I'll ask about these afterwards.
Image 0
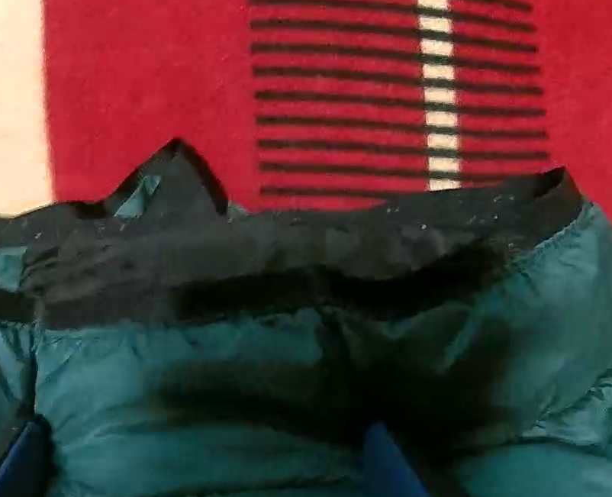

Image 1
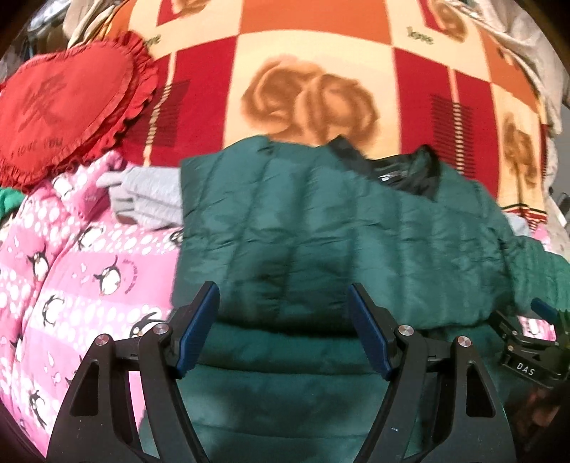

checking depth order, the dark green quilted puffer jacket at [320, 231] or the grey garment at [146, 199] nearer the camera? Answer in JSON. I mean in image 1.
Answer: {"value": "dark green quilted puffer jacket"}
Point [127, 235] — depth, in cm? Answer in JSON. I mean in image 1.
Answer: {"value_cm": 25.7}
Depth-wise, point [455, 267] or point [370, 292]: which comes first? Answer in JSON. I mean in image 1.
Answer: {"value": "point [370, 292]"}
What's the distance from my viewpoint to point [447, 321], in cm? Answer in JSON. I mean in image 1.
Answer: {"value_cm": 15.0}
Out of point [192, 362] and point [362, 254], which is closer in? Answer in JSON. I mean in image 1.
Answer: {"value": "point [192, 362]"}
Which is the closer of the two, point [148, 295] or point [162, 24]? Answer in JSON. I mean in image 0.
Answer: {"value": "point [148, 295]"}
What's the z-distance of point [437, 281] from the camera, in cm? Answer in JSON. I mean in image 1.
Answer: {"value_cm": 16.9}
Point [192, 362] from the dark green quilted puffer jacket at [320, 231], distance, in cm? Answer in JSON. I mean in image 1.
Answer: {"value_cm": 14.8}
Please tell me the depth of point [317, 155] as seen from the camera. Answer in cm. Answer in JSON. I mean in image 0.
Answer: {"value_cm": 15.9}
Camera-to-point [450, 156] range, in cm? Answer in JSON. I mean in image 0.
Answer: {"value_cm": 16.4}
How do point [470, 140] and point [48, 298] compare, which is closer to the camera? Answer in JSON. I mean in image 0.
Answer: {"value": "point [48, 298]"}
